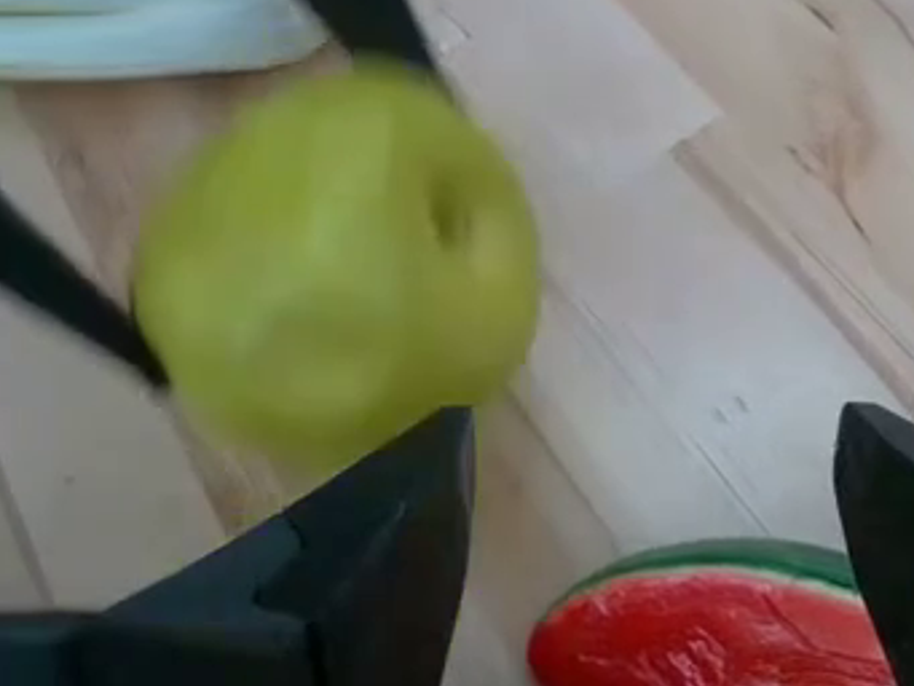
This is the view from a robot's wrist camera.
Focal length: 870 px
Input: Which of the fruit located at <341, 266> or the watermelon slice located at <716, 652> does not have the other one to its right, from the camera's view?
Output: the watermelon slice
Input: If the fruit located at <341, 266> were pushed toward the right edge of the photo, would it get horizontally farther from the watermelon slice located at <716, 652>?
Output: no
